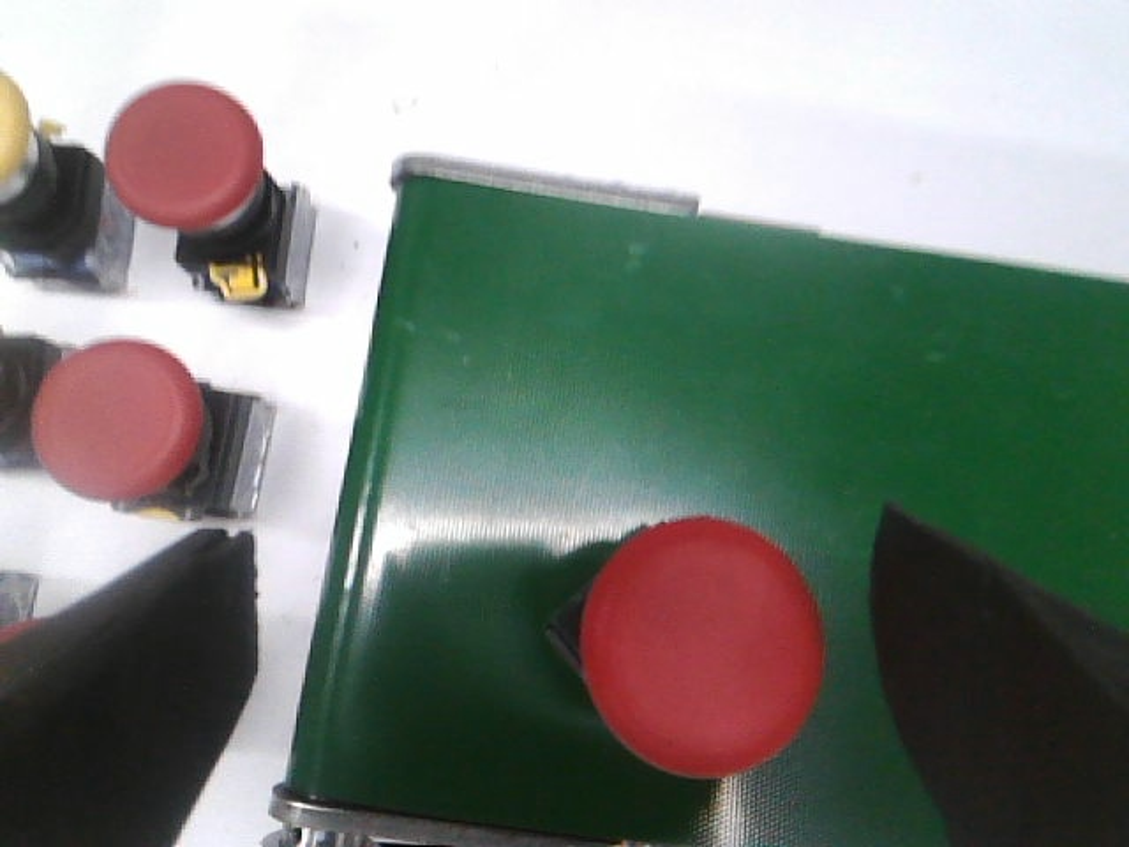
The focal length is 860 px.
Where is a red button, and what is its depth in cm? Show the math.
Location: (699, 630)
Edges: (587, 676), (819, 618)
Apparent size = √((819 − 587)² + (676 − 618)²) = 239 px
Actual size ≈ 3.9 cm
Distance from the camera = focal length × actual size / apparent size = 860 × 3.9 / 239 = 14.0 cm
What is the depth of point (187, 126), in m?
0.216
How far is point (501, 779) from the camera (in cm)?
19.7
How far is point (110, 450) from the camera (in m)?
0.202
